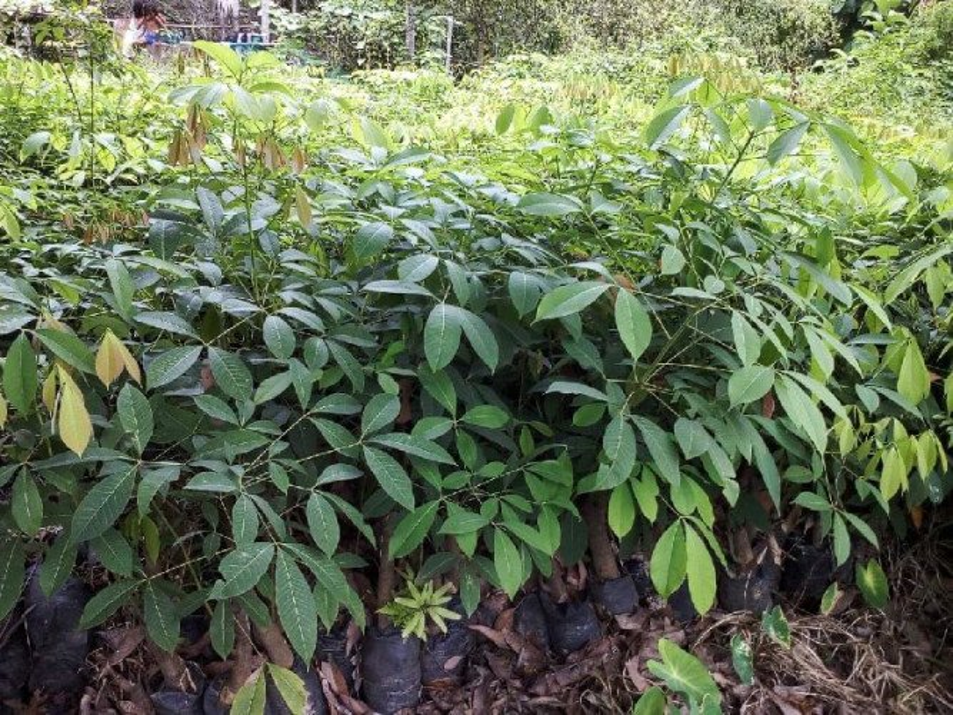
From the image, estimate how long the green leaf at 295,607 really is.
0.14 metres

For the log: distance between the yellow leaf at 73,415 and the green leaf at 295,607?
0.36 metres

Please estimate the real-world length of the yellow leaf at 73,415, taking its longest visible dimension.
0.10 metres

